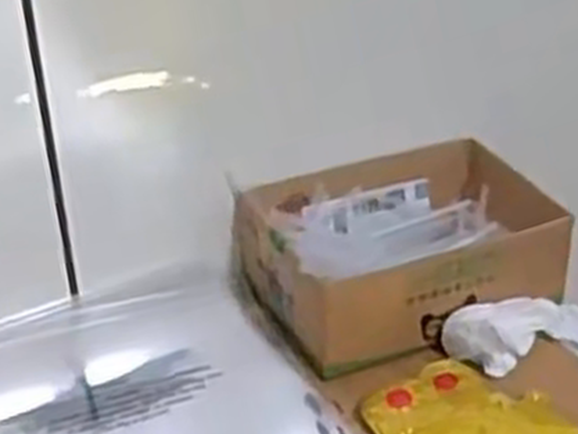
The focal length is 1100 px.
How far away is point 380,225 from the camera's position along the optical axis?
0.766m

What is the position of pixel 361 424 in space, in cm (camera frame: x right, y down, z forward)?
(4.1, 11.7, 61.8)

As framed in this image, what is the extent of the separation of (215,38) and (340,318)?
229 mm

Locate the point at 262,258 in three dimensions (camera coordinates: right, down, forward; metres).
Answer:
(-0.016, 0.027, 0.711)

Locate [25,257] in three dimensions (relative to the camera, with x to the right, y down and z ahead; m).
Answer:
(-0.163, 0.026, 0.709)

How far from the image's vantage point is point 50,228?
71.1 cm

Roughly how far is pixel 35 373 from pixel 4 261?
75 millimetres

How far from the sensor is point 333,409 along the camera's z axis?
2.041 ft

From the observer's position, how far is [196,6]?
753 millimetres

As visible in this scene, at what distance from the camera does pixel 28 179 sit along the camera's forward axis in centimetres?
70.5

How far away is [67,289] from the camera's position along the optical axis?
2.359ft

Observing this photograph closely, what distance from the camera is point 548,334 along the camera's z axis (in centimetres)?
68.8

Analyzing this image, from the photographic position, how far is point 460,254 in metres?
0.669

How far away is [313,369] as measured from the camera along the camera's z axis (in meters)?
0.684
